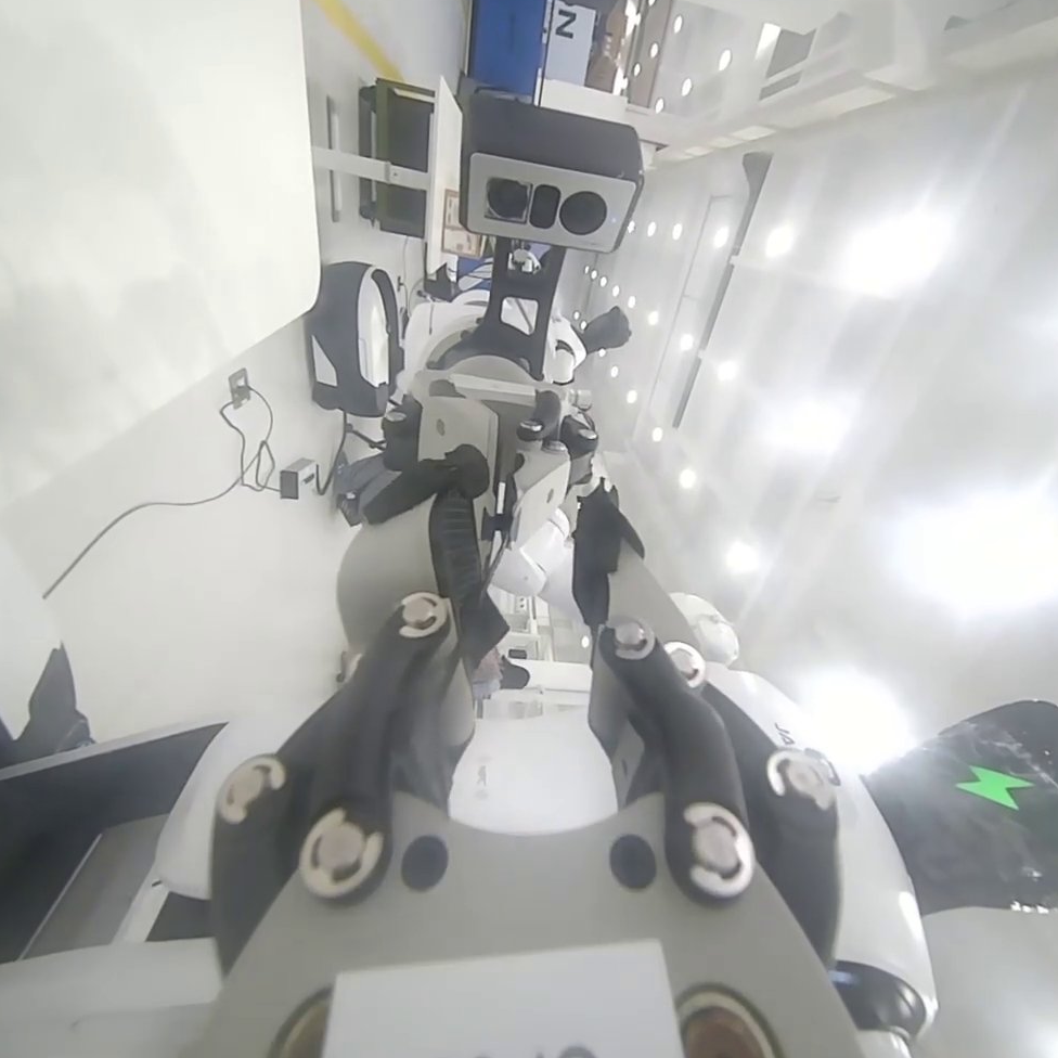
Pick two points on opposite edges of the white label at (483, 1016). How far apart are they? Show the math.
Physical size ≈ 3.3 cm
Endpoints: (326, 1016), (675, 1016)
Size in the image = 675 − 326 = 349 px
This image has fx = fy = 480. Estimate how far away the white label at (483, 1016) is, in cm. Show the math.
Depth = focal length × physical size ÷ size in the image = 480 × 3.3 ÷ 349 = 4.5 cm
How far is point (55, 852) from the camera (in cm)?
53.2
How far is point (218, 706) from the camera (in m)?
1.801
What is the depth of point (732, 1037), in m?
0.047
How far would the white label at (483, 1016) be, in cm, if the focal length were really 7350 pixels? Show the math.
Depth = focal length × physical size ÷ size in the image = 7350 × 3.3 ÷ 349 = 69.5 cm
